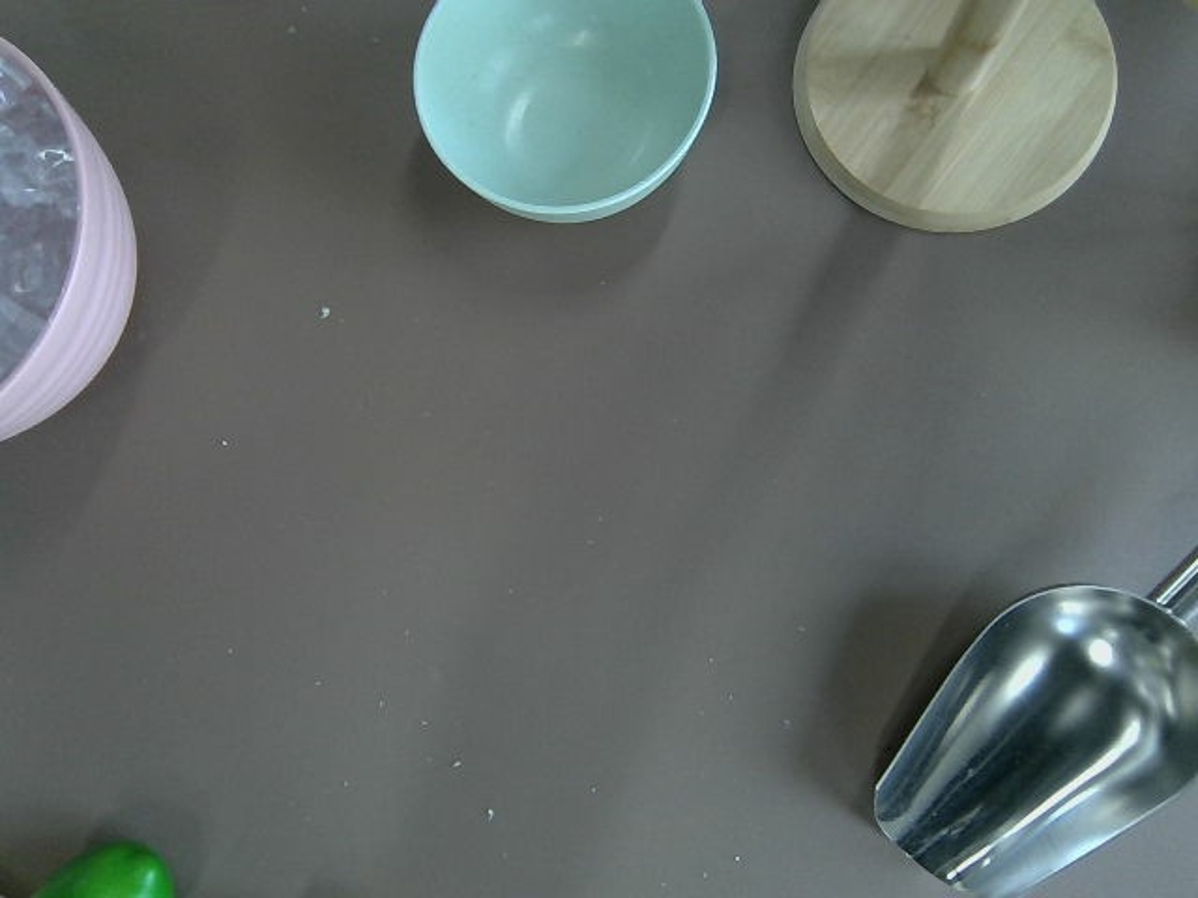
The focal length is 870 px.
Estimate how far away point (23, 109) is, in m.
0.377
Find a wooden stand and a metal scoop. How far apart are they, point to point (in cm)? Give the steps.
Wooden stand: at (949, 113), depth ≈ 40.9 cm
Metal scoop: at (1058, 734), depth ≈ 36.0 cm
Difference in the image plane ≈ 27.9 cm
Depth difference = 40.9 - 36.0 = 4.9 cm
Straight-line distance = sqrt(difference in the image plane^2 + depth difference^2) = sqrt(27.9^2 + 4.9^2) = 28.3 cm
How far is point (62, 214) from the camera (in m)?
0.373
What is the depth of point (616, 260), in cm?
42.5
